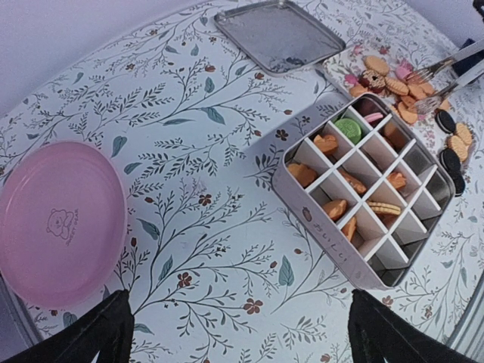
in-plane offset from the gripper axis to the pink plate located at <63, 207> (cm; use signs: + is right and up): [-21.3, -5.6]
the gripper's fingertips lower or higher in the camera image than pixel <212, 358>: higher
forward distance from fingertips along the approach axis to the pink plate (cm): 15.5
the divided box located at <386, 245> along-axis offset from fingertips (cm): 12.0
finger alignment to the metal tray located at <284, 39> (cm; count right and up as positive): [7.6, 13.2]
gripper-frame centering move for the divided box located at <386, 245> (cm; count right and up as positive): [15.3, -7.7]
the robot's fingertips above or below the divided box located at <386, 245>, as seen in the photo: below
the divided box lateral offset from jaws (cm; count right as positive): 15.3
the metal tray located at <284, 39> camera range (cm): 39.9
